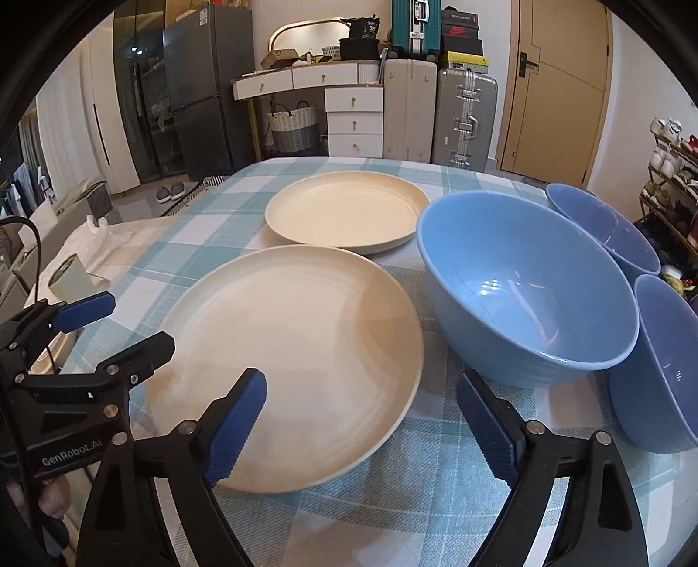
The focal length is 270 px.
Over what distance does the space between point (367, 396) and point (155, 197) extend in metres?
2.755

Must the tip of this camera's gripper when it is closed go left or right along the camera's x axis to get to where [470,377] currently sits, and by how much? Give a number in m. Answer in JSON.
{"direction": "right", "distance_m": 0.042}

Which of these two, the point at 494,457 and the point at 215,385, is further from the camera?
the point at 215,385

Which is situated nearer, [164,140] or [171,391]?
[171,391]

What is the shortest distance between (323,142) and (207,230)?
6.113 ft

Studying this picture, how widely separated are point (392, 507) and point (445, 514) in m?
0.035

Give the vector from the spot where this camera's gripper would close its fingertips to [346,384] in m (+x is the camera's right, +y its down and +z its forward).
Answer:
(-0.012, 0.023, 0.051)

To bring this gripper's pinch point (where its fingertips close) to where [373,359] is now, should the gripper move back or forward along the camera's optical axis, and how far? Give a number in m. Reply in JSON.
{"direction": "forward", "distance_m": 0.062}

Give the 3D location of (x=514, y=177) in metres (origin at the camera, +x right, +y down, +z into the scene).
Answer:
(1.393, -1.105, 1.946)

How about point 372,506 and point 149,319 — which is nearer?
point 372,506

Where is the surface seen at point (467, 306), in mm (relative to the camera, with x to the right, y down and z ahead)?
(48, 3, 116)

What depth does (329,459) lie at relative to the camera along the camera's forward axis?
5.55 inches

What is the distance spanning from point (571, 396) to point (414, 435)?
144mm

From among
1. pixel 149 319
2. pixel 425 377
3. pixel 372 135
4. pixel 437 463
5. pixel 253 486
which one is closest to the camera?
pixel 253 486

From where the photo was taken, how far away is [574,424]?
14.7 centimetres

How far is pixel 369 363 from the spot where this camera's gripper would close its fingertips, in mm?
61

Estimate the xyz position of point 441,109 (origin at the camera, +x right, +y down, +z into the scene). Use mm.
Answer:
(518, -1226, 1350)

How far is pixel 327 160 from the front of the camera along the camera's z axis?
53.7cm

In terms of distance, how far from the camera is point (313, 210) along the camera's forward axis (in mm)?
358

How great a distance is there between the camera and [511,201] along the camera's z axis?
8.18 inches

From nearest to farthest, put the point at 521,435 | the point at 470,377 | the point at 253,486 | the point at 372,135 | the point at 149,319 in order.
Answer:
the point at 521,435 → the point at 470,377 → the point at 253,486 → the point at 149,319 → the point at 372,135

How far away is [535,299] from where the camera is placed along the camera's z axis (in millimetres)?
217

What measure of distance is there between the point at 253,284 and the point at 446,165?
1.817 meters

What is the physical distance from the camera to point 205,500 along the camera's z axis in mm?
39

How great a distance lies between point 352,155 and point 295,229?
1705 millimetres

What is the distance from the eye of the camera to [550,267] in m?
0.206

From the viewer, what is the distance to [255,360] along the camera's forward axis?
19.1 centimetres
